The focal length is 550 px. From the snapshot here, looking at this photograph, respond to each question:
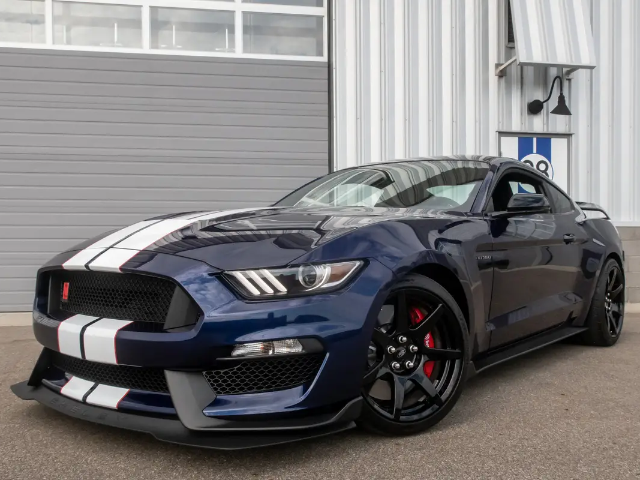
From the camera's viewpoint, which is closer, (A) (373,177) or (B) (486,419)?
(B) (486,419)

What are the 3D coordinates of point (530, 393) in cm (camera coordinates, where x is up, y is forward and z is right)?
(-84, 299, 115)

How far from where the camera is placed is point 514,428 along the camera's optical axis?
245 centimetres

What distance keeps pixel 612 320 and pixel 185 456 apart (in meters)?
3.51

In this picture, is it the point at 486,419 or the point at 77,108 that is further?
the point at 77,108

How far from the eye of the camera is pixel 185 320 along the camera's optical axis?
1969mm

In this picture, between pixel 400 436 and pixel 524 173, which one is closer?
pixel 400 436

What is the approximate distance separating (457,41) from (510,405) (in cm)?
535

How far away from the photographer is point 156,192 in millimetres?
6456

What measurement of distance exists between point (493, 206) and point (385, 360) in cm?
132

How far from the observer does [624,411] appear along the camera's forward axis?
269 centimetres

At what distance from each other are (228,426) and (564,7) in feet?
22.1

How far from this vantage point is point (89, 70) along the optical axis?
6390 millimetres

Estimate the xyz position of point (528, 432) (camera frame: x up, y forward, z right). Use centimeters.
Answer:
(-85, 240, 91)

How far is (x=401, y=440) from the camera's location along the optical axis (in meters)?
2.28

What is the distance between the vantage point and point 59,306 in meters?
2.42

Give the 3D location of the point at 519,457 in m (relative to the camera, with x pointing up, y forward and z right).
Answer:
(-0.85, 2.14, 0.78)

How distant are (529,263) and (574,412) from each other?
838 mm

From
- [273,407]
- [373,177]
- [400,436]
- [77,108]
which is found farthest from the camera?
[77,108]

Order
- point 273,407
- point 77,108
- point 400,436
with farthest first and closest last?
point 77,108 → point 400,436 → point 273,407

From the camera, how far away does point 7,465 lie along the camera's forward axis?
6.84ft

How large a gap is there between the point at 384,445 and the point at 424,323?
526 mm

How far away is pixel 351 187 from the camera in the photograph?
11.1ft
